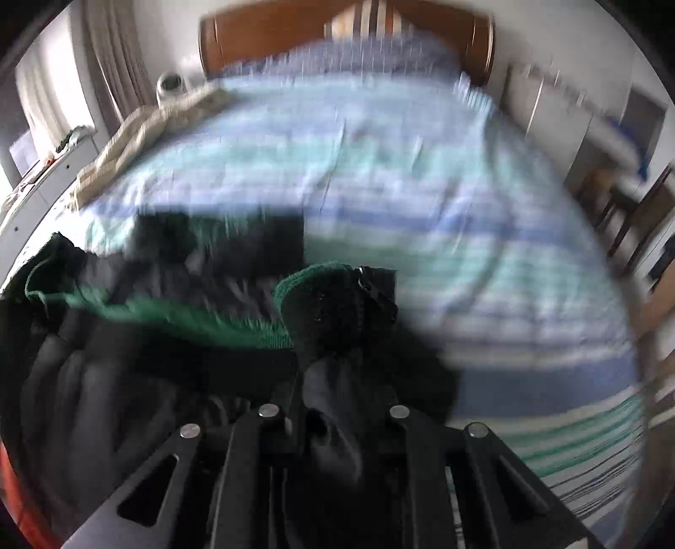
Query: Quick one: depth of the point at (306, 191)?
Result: I'd say 34.4 cm.
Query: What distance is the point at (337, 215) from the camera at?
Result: That's 31.5 cm.
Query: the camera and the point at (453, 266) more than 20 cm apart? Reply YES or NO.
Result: YES
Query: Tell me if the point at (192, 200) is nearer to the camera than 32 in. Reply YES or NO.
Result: YES
